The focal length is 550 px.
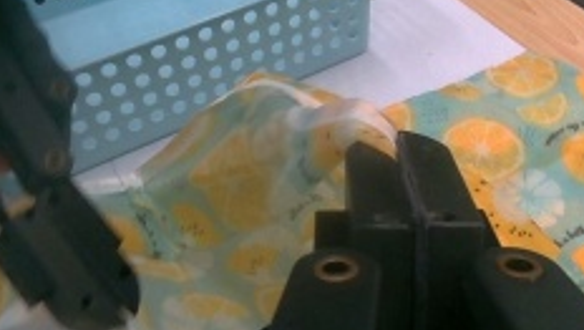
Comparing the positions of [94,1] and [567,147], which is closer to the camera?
[567,147]

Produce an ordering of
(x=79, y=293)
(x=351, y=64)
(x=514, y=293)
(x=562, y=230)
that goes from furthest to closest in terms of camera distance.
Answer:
(x=351, y=64), (x=562, y=230), (x=79, y=293), (x=514, y=293)

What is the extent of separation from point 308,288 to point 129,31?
0.438 metres

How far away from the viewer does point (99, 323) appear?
0.150 meters

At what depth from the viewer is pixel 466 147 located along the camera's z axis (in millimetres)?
334

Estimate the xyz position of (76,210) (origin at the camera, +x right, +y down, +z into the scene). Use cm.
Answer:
(-5.8, 1.2, 15.6)

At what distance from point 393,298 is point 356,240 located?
10mm

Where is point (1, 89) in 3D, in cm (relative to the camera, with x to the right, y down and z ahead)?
(-7.9, -2.1, 15.7)

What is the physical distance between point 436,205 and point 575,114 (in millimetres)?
305

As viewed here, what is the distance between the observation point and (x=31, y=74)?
0.536 ft

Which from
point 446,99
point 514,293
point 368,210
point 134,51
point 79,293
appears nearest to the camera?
point 514,293

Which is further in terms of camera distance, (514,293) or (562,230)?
(562,230)

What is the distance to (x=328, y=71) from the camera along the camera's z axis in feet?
1.327

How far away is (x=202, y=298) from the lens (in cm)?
24.8

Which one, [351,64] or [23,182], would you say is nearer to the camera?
[23,182]

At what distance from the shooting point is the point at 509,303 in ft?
0.205

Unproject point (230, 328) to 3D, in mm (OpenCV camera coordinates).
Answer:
(-26, 71, 243)

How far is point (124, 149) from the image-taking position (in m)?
0.375

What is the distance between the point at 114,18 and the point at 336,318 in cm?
46.8

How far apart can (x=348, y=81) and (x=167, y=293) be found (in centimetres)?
21.1

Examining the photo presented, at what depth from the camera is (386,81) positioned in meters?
0.390

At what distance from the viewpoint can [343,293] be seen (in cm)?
6.7

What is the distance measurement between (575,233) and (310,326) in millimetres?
273
